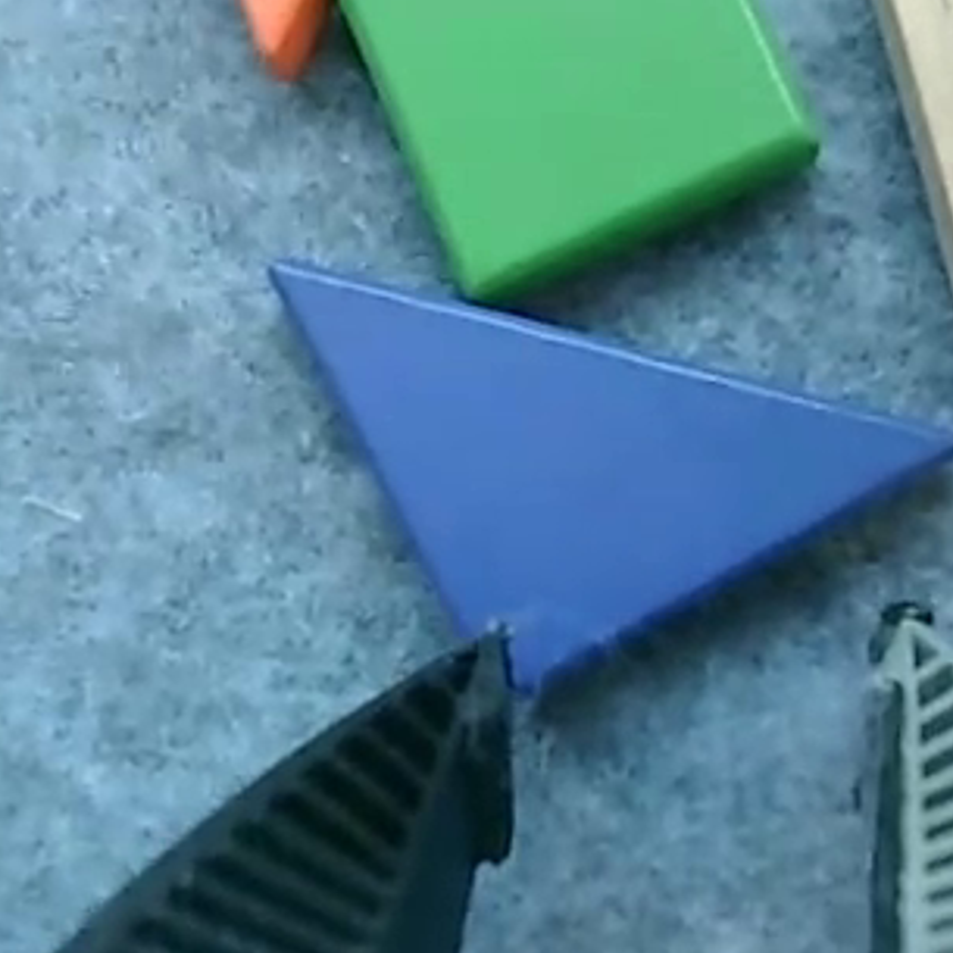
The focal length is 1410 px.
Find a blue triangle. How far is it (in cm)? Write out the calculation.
Location: (579, 485)
Endpoints: (529, 685), (617, 349)
Size in pixels = sqrt((617 - 529)**2 + (685 - 349)**2) = 347 px
Actual size ~ 3.0 cm
Distance from the camera = focal length * actual size / size in pixels = 1410 * 3.0 / 347 = 12.2 cm
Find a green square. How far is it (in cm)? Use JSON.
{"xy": [579, 73], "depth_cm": 12.6}
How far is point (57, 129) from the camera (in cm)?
13.9
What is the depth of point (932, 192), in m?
0.127
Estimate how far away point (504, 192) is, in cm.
12.6
